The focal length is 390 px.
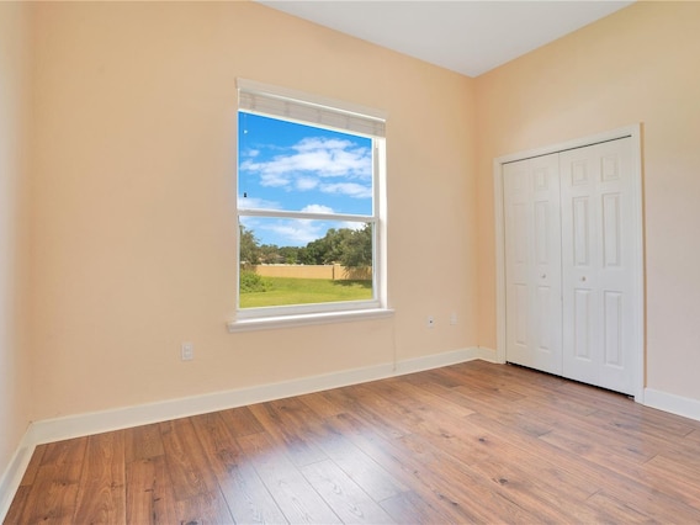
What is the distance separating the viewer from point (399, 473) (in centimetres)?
189

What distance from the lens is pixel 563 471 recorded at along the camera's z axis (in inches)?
74.1

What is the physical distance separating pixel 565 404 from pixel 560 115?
2.36 m

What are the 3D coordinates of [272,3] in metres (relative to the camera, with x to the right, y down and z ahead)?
(-0.57, -1.92, 2.88)

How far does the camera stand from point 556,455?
2035 millimetres

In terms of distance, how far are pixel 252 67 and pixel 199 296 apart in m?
1.70

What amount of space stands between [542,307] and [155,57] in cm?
362

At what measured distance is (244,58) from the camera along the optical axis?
9.31ft

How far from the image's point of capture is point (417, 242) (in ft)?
11.9

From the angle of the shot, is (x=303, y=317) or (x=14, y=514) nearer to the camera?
(x=14, y=514)

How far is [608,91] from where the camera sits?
9.64 ft

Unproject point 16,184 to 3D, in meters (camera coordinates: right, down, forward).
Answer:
(-1.69, -0.40, 2.02)

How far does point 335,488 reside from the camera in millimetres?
1794

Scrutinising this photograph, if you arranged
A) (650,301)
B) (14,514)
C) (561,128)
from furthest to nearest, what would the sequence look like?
(561,128) → (650,301) → (14,514)

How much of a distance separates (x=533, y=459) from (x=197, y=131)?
9.41 ft

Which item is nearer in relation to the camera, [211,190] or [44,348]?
[44,348]

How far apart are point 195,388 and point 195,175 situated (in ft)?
4.77

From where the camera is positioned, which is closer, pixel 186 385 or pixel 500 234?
pixel 186 385

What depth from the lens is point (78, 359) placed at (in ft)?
7.73

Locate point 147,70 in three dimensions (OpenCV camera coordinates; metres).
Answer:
(-1.31, -1.24, 2.54)

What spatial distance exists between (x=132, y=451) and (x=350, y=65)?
10.3 ft

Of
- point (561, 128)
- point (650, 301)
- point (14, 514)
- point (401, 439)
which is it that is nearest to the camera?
point (14, 514)

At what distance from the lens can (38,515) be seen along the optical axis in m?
1.63
